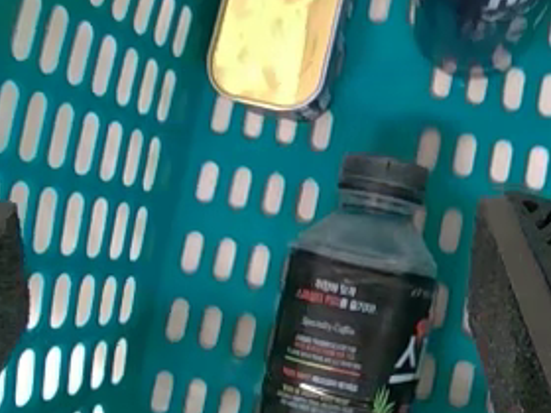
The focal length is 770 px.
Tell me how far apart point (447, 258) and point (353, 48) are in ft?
0.38

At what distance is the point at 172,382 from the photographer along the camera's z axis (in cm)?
40.0

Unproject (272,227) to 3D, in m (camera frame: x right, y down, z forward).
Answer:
(-0.001, 0.010, 0.394)

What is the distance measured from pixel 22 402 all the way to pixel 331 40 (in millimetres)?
199

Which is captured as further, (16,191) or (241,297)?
(241,297)

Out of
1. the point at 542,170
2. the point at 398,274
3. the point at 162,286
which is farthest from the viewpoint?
the point at 162,286

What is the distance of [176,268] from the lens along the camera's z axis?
0.40m

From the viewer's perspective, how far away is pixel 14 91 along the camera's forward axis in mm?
271

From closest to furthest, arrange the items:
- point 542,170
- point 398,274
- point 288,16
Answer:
point 398,274 < point 288,16 < point 542,170

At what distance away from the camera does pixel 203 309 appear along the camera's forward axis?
0.40 m

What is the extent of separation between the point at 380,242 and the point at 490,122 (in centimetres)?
10.2

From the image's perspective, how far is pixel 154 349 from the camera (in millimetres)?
403

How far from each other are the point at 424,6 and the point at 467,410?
192mm

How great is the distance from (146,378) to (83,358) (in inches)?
2.28

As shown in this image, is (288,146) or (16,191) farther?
(288,146)

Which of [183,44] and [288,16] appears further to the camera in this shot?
[183,44]

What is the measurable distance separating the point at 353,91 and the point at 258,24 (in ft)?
0.22

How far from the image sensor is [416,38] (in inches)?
14.70

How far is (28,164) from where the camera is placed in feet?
0.94

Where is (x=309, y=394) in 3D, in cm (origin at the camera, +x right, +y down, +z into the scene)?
(1.4, 7.6, 31.8)

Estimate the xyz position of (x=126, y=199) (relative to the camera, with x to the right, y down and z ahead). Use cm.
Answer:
(-6.8, -0.4, 35.7)

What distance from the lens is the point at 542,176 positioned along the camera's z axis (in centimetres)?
37.3

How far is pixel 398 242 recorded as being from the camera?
32.3 centimetres
